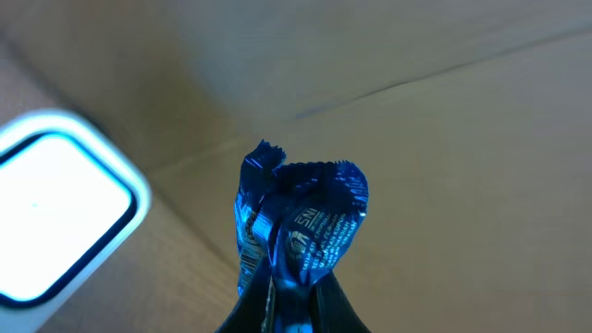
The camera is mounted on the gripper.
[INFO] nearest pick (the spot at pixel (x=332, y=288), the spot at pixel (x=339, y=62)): spot at pixel (x=332, y=288)
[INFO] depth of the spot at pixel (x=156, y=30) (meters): 0.195
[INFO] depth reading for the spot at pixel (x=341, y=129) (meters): 0.208
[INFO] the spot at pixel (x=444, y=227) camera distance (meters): 0.244
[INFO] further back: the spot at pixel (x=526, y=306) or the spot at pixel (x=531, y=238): spot at pixel (x=526, y=306)
